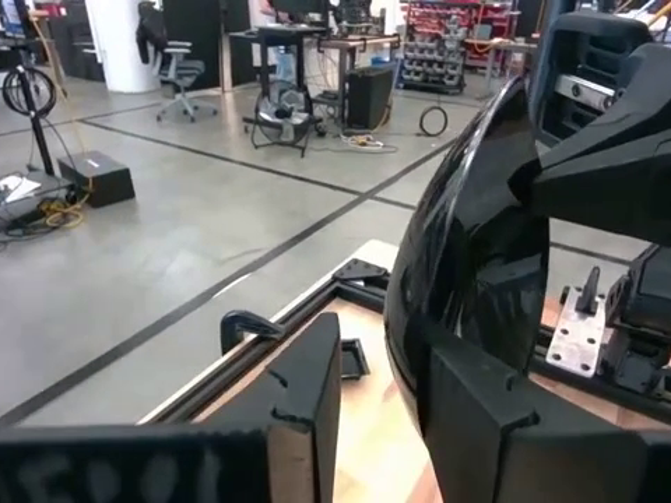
[INFO] nearer the camera, point (x=619, y=257) or point (x=382, y=363): point (x=382, y=363)
[INFO] depth at point (x=340, y=461): 16.2 inches
[INFO] point (x=382, y=453) observed depth: 16.6 inches
[INFO] point (x=446, y=87) depth (from camera): 223.4 inches
[INFO] distance from camera to point (x=309, y=134): 178.4 inches
[INFO] point (x=410, y=338) to point (x=446, y=87) dist: 240.3 inches
